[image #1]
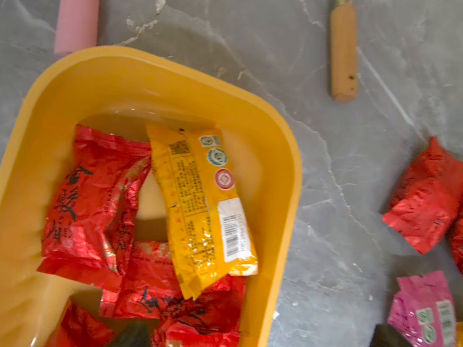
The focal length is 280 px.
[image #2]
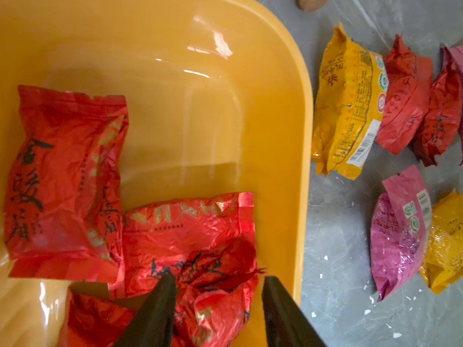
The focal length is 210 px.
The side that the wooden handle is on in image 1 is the right.
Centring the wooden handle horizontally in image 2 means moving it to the left.
